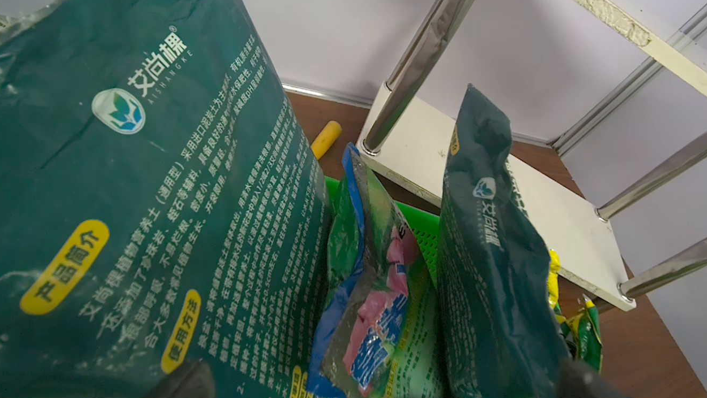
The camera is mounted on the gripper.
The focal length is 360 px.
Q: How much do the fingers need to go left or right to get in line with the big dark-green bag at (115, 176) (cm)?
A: 9.4 centimeters to the left.
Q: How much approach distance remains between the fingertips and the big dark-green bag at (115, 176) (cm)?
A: Around 5.0 centimeters forward.
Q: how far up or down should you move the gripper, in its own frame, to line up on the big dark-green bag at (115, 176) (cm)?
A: Go 2.4 centimeters up.
